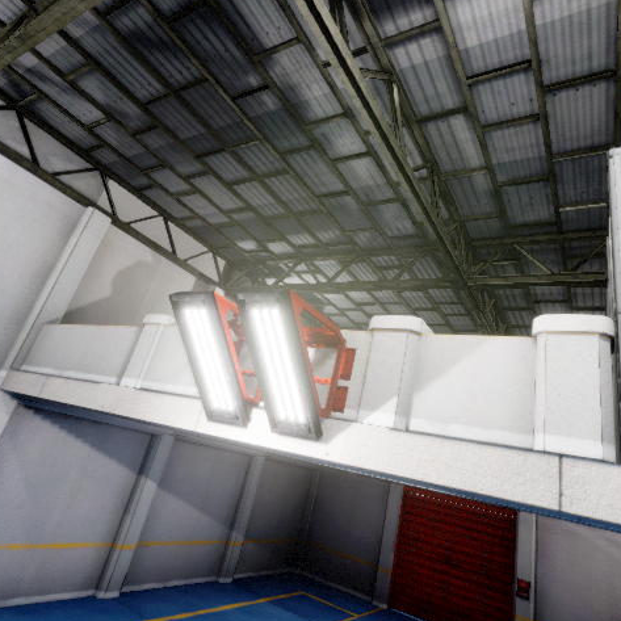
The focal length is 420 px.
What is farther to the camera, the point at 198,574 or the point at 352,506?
the point at 352,506

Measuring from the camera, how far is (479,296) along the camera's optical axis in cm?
1037

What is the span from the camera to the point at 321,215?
10061 millimetres

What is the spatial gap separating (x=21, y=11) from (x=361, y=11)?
5508 millimetres

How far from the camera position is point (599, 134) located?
599 cm

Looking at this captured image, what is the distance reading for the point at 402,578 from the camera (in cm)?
1447

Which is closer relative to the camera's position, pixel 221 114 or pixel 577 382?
pixel 577 382

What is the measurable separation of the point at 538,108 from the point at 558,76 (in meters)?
0.49

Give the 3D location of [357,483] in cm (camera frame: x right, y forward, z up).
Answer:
(189, 1654, -666)

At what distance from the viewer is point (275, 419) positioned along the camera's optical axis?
4.65 metres

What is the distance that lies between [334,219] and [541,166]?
461 cm

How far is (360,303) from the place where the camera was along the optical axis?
14556 mm

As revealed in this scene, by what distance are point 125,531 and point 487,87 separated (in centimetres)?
1212

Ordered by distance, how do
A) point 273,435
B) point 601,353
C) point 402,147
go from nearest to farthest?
point 601,353
point 273,435
point 402,147

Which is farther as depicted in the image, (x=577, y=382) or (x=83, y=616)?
(x=83, y=616)

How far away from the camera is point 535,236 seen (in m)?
8.62

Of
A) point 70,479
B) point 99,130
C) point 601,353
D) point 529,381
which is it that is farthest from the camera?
point 70,479

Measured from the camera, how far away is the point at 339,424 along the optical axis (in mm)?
4342

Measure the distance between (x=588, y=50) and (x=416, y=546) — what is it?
48.9 feet

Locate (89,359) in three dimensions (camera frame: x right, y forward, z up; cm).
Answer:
(-379, 763, -82)

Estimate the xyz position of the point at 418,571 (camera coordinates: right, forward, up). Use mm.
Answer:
(3650, 14279, -8684)

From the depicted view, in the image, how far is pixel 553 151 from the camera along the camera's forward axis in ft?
21.4

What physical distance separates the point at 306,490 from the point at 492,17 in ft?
54.2
